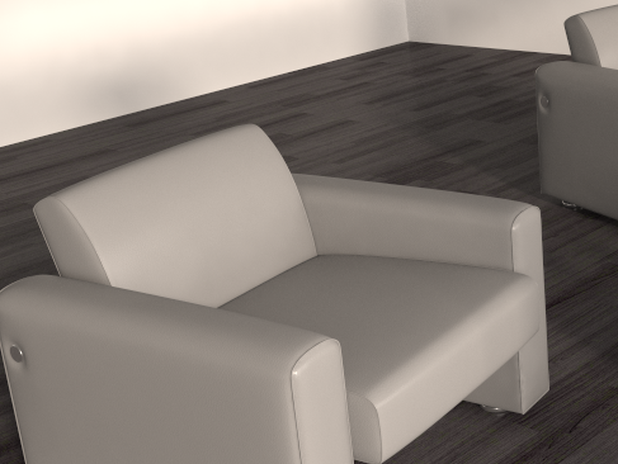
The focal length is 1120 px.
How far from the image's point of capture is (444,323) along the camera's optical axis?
230 cm

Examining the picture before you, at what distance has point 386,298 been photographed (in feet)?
8.10

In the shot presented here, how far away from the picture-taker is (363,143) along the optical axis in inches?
212

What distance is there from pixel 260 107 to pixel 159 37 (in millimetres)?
759

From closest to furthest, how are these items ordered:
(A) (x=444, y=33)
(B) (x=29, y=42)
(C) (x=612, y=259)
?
(C) (x=612, y=259) < (B) (x=29, y=42) < (A) (x=444, y=33)

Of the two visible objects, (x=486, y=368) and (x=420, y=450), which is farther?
(x=420, y=450)

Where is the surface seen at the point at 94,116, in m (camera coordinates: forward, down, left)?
(6.42, -0.65, 1.18)

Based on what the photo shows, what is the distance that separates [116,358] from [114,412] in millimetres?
129

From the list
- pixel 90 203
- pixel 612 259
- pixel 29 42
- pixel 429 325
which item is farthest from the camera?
pixel 29 42

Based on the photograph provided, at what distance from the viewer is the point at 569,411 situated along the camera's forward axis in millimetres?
2729

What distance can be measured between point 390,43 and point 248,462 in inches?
238

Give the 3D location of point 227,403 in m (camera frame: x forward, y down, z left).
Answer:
(2.07, 0.31, 0.14)

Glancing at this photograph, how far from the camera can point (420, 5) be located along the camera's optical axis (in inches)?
305

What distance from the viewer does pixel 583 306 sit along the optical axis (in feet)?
10.8

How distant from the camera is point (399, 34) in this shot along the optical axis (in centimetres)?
788

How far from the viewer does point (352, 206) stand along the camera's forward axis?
110 inches

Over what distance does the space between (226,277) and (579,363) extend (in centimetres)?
99

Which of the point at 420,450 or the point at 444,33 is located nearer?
the point at 420,450

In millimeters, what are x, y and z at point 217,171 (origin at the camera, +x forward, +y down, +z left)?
(2715, -144, 214)

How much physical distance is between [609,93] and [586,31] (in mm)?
376

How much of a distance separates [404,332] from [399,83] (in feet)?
14.7

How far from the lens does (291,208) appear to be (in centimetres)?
285
